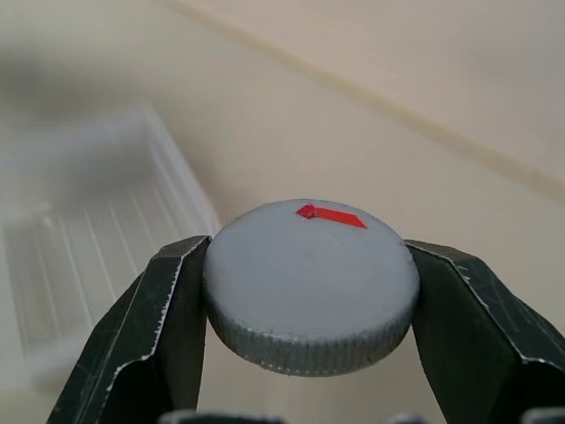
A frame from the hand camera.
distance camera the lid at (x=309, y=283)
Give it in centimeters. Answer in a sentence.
In this image, the depth of the lid at (x=309, y=283) is roughly 8.3 cm.
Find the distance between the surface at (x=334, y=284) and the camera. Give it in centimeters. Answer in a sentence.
The estimated depth of the surface at (x=334, y=284) from the camera is 8.3 cm.
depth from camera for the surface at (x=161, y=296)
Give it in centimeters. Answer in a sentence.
The surface at (x=161, y=296) lies at roughly 6.7 cm from the camera.
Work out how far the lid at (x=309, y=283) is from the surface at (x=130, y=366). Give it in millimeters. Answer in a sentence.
The vector from the lid at (x=309, y=283) to the surface at (x=130, y=366) has a length of 39 mm.
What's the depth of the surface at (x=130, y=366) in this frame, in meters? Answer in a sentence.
Relative to the camera, the surface at (x=130, y=366) sits at a depth of 0.058 m.
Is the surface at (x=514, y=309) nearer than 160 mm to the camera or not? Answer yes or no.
Yes.
